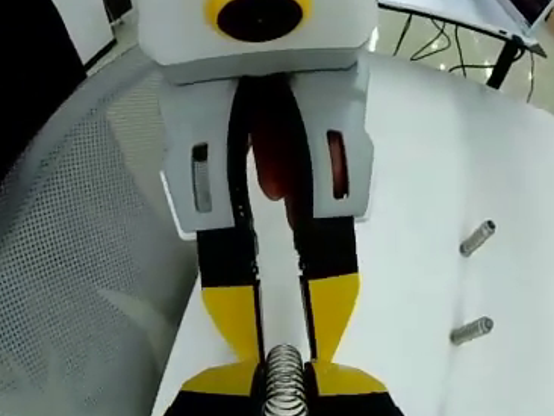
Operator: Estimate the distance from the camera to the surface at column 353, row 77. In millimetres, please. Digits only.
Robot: 116
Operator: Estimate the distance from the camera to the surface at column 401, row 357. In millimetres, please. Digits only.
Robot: 251
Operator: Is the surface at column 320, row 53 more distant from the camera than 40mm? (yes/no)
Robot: yes
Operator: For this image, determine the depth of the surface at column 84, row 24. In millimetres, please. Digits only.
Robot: 1632
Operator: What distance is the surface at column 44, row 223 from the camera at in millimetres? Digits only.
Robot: 209
